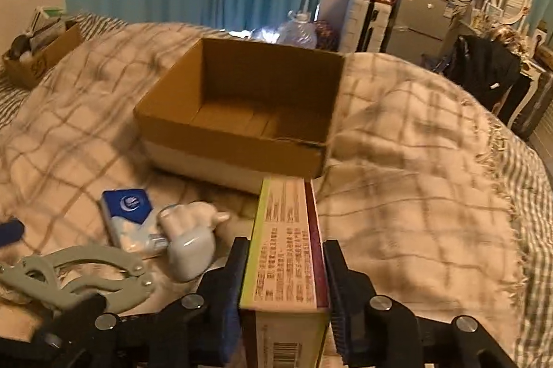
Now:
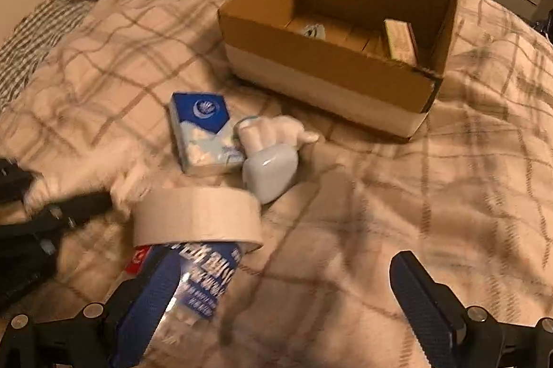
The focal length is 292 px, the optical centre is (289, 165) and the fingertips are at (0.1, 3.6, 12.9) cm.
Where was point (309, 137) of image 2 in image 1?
[222, 217]
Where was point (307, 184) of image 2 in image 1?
[225, 258]
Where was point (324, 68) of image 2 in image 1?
[226, 155]
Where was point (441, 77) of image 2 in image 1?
[326, 145]
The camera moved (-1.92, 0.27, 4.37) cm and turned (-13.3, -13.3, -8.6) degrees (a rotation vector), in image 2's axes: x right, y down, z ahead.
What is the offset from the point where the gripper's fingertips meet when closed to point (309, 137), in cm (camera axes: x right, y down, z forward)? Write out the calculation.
Match in image 1: (222, 217)
Lens distortion: too large to triangulate
Estimated depth ≈ 25.2 cm
Right of the camera = (x - centre x) × depth / focal length = (309 - 289) × 25.2 / 292 = 1.7 cm
Down from the camera = (y - centre y) × depth / focal length = (137 - 165) × 25.2 / 292 = -2.4 cm
From the fingertips = (right, down, depth) - fingertips = (1.7, -2.4, 25.2) - (0.1, 3.6, 12.9) = (1.6, -6.0, 12.3) cm
Between the fingers? no
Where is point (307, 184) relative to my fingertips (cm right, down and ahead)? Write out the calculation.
Match in image 1: (225, 258)
Lens distortion: too large to triangulate
Estimated depth ≈ 23.4 cm
Right of the camera = (x - centre x) × depth / focal length = (307 - 289) × 23.4 / 292 = 1.4 cm
Down from the camera = (y - centre y) × depth / focal length = (184 - 165) × 23.4 / 292 = 1.5 cm
From the fingertips = (right, down, depth) - fingertips = (1.4, 1.5, 23.4) - (0.1, 3.6, 12.9) = (1.3, -2.1, 10.5) cm
Between the fingers? no
